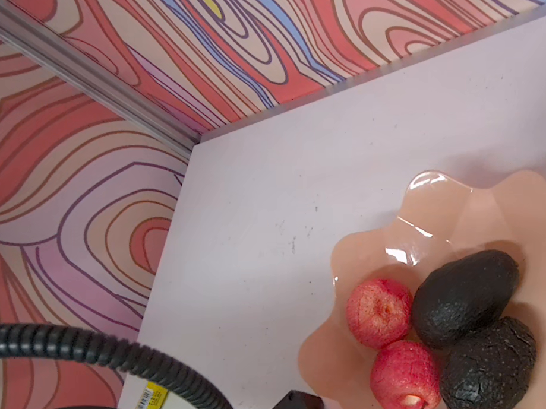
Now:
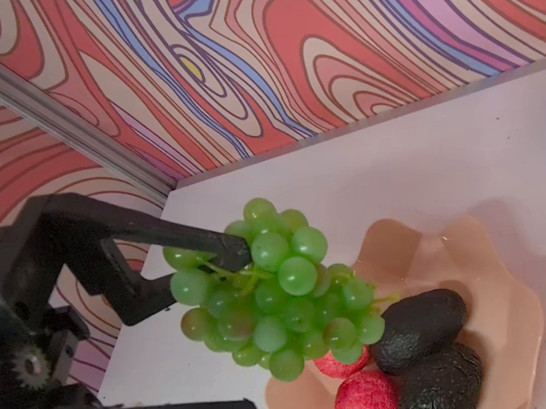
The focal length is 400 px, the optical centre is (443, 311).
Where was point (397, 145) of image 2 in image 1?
[436, 89]
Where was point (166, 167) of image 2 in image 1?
[189, 119]
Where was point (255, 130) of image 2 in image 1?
[279, 76]
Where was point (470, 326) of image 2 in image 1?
[523, 297]
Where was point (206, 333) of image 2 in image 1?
moved
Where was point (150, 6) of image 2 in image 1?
out of view
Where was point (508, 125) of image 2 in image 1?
out of view
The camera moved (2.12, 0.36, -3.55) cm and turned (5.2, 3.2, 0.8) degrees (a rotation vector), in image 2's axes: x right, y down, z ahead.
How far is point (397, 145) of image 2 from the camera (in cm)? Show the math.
In image 1: (436, 89)
Lens distortion: small, but non-square pixels can throw off triangulation
Estimated depth ≈ 50.6 cm
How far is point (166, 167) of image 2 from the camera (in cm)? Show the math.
In image 1: (189, 119)
Lens distortion: small, but non-square pixels can throw off triangulation
Estimated depth ≈ 73.2 cm
